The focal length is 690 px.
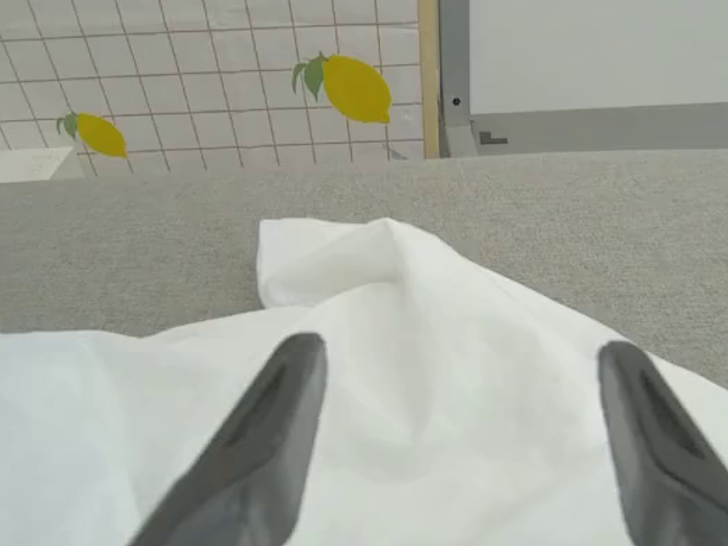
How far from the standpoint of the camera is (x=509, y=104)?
1040 mm

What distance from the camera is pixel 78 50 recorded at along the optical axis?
844mm

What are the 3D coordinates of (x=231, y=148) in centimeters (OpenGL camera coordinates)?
(-17.0, 16.0, -91.6)

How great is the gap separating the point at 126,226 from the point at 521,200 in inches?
7.86

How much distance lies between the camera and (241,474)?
0.079 metres

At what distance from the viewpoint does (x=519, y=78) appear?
1018mm

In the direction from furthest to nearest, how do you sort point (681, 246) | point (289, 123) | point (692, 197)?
point (289, 123) → point (692, 197) → point (681, 246)

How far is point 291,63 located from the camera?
0.839m

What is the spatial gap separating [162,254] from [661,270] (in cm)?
22.9

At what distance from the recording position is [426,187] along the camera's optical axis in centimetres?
37.1

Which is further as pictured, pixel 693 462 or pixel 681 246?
pixel 681 246

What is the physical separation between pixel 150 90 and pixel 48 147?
0.551 ft

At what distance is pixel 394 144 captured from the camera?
2.924ft

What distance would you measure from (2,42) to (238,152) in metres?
0.292

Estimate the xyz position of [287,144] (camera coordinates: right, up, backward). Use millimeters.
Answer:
(-97, 165, -906)

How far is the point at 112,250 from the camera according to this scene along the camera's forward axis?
0.336 meters

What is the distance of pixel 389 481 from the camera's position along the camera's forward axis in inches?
8.01

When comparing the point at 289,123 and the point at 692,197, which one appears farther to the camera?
the point at 289,123

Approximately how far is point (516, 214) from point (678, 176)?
0.347 ft

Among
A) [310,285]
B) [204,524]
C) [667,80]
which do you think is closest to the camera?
[204,524]

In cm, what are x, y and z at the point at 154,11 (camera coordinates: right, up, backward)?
(-23.6, 29.7, -81.2)

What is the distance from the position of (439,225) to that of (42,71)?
71.1cm

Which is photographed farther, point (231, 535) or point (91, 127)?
point (91, 127)
